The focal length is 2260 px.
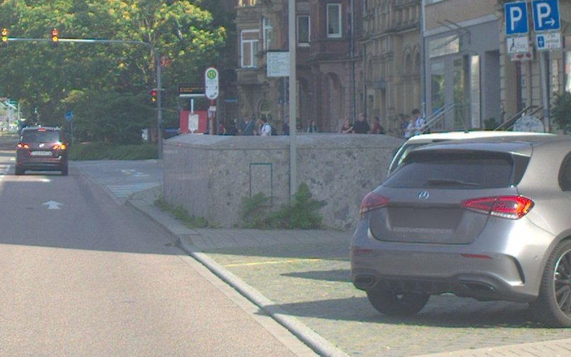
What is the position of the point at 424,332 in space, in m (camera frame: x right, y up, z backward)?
(1.00, -1.10, -16.47)

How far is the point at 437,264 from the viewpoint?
649 inches

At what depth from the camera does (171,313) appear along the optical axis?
18.1 meters

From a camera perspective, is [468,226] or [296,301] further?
[296,301]

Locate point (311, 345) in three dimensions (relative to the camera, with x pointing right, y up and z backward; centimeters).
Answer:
(18, -115, -1575)

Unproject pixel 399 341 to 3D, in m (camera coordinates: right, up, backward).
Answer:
(0.79, -1.13, -15.79)

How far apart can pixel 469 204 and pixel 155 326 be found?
8.33ft

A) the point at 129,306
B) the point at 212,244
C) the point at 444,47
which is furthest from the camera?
the point at 444,47

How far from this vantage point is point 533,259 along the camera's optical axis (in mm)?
16335

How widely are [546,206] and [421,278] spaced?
1.06m

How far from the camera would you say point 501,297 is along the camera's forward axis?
53.9 feet

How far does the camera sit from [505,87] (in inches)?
2712

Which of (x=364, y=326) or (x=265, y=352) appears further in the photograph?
(x=364, y=326)

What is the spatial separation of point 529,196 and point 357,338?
1651 millimetres

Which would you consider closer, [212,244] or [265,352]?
[265,352]

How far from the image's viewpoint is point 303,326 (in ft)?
56.7

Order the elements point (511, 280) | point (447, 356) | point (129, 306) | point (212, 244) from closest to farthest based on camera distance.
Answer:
1. point (447, 356)
2. point (511, 280)
3. point (129, 306)
4. point (212, 244)

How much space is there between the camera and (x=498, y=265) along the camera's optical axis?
16375 millimetres

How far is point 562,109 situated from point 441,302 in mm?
43977

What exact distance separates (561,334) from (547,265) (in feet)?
1.64

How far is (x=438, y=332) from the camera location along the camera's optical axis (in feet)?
53.9

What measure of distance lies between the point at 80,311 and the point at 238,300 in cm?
195

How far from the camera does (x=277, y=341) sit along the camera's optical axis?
16.1m
